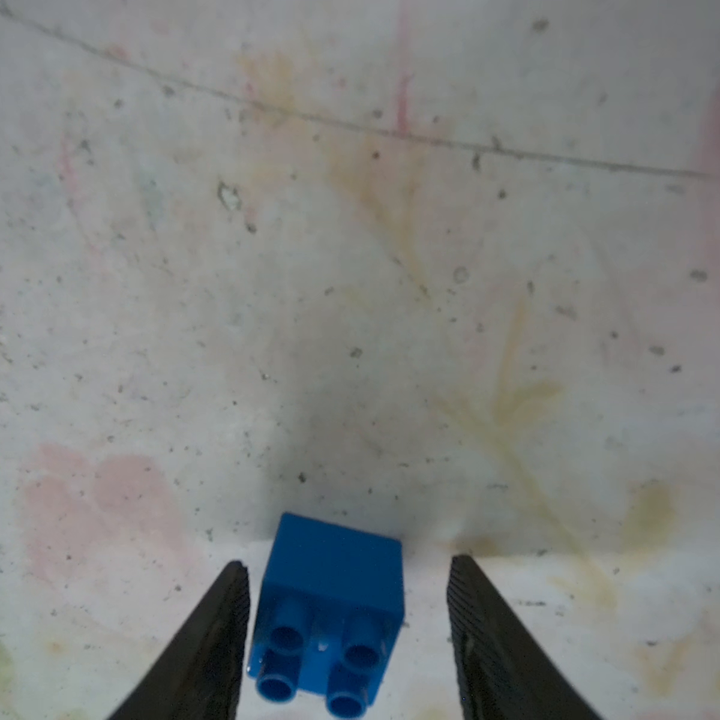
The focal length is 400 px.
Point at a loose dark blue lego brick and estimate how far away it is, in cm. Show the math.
Pixel: (329, 604)
Opposite edges: (259, 602), (397, 636)
Size in pixels = √((397 − 259)² + (636 − 602)²) = 142 px
Physical size ≈ 3.1 cm
Distance from the camera = focal length × physical size ÷ size in pixels = 400 × 3.1 ÷ 142 = 8.7 cm
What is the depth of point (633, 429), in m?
0.088
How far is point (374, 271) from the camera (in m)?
0.081
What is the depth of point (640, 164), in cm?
7.1
